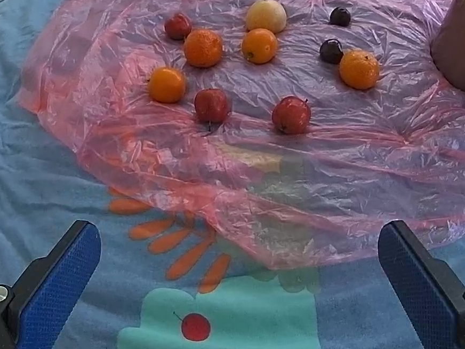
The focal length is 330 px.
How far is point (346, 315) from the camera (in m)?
0.194
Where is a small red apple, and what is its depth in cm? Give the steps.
Location: (293, 113)
Endpoints: (272, 115), (310, 115)
Size in pixels = 310 - 272 = 38 px
Real size ≈ 3.5 cm
Distance = focal length × real size / size in pixels = 330 × 3.5 / 38 = 30.4 cm
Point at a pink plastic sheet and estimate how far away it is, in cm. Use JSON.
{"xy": [414, 150], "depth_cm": 27.7}
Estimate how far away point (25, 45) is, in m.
0.412
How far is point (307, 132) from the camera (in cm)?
29.7
